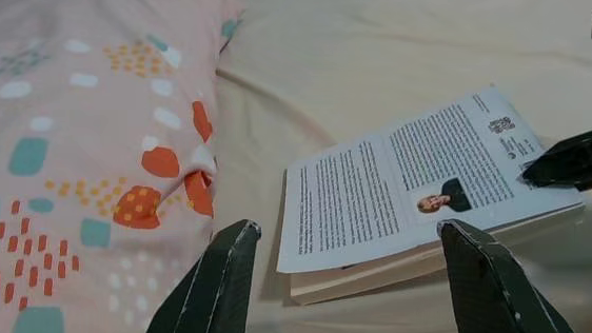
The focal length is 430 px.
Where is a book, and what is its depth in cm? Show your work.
Position in the image: (368, 201)
Opposite edges: (280, 243), (544, 150)
Span in pixels = sqrt((544 - 280)**2 + (243 - 150)**2) = 280 px
Real span ~ 20.6 cm
Distance from the camera = focal length * real span / span in pixels = 430 * 20.6 / 280 = 31.6 cm
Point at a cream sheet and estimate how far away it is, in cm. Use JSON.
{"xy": [362, 34], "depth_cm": 60.3}
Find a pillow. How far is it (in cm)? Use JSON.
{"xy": [96, 102], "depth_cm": 30.4}
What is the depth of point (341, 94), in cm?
49.4
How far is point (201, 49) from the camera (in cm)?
45.9
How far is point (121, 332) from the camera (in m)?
0.22
